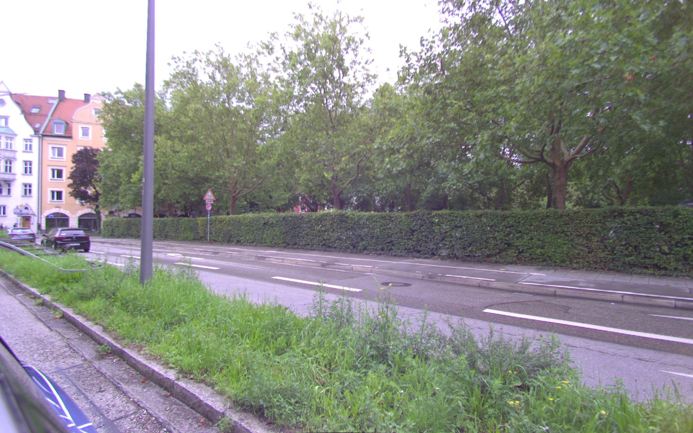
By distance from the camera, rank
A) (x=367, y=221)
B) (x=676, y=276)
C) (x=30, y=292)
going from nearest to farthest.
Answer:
(x=30, y=292) → (x=676, y=276) → (x=367, y=221)

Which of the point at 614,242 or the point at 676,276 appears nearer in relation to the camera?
the point at 676,276

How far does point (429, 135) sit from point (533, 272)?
207 inches

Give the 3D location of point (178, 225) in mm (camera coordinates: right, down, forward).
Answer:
(-12698, 783, 28049)

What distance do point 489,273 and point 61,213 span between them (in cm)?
7057

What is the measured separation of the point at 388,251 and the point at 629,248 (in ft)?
26.4

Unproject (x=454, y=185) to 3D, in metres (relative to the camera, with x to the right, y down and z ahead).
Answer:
(11.18, -2.85, 35.47)

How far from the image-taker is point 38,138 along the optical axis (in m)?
58.6

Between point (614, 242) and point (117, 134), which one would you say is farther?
point (117, 134)

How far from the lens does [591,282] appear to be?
876cm

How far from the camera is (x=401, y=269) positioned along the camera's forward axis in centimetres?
1167

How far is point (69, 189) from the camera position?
2372 inches

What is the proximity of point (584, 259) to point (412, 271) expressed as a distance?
5.09 m

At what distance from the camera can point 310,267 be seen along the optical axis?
13.1 m

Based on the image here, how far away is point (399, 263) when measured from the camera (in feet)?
42.6

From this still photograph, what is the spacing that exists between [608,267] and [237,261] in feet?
42.8

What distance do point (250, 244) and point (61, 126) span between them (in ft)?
192

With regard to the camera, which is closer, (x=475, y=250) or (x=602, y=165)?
(x=475, y=250)

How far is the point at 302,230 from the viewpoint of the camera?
18866mm

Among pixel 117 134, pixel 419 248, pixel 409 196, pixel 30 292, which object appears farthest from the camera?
pixel 409 196

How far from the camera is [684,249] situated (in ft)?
30.7

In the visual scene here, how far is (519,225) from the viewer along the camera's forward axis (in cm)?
1187

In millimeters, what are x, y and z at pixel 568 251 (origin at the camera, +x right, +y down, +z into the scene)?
(6947, 1076, 10997)
